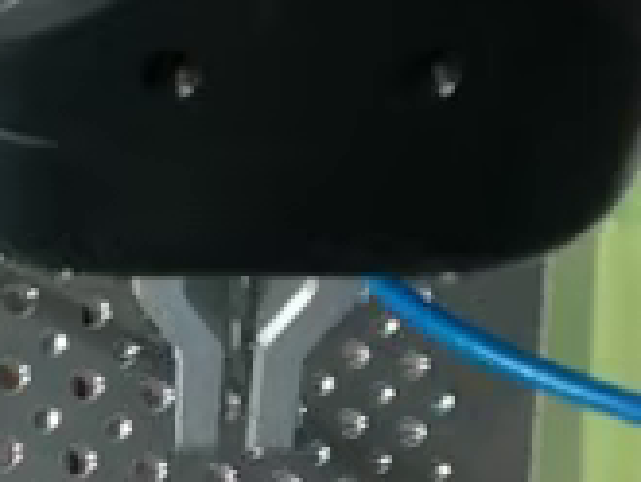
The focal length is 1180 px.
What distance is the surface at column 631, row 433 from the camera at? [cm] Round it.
around 39 cm
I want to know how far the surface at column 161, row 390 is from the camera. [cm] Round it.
around 31 cm
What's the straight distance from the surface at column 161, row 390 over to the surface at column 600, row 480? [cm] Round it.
around 15 cm
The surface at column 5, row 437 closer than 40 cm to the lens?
yep
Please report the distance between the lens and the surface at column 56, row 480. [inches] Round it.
around 11 in
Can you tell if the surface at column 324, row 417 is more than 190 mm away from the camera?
yep
